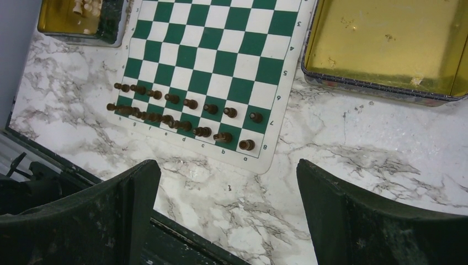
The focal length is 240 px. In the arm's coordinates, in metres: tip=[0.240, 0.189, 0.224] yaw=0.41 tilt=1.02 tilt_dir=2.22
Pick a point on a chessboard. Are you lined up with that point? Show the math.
Chessboard: at (203, 83)
Going straight down, the gripper lands at: (283, 161)
Offset right in the picture ≈ -0.126 m
Offset up in the picture ≈ 0.128 m
Picture right, in the arm's axes = (cos(yaw), sin(yaw)) = (cos(0.41), sin(0.41)) = (0.917, 0.399)
Picture up, in the arm's axes = (-sin(yaw), cos(yaw)) = (-0.399, 0.917)
Move = offset right · picture right + offset up · picture up = -0.126 · (0.917, 0.399) + 0.128 · (-0.399, 0.917) = (-0.167, 0.067) m
New position = tip + move = (0.240, 0.189) + (-0.167, 0.067) = (0.073, 0.256) m
Distance to move = √((-0.167)² + 0.067²) = 0.180 m
Lined up (within 0.02 m)? 0.180 ≥ 0.02, so no
